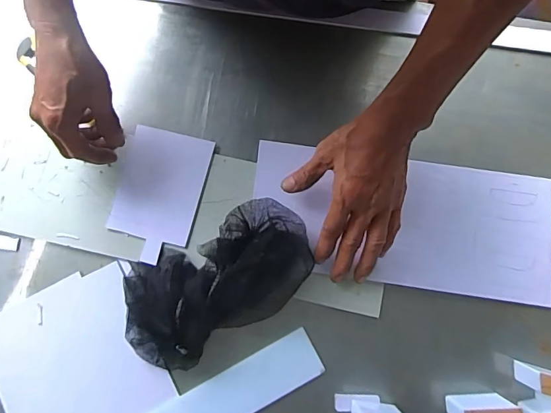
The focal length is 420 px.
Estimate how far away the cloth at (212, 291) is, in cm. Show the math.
Endpoints: (124, 336), (307, 238)
Physical span ≈ 22.0 cm
Apparent span = sqrt((307 - 124)^2 + (336 - 238)^2) = 208 px
Distance = focal length * physical span / apparent span = 420 * 22.0 / 208 = 44.4 cm
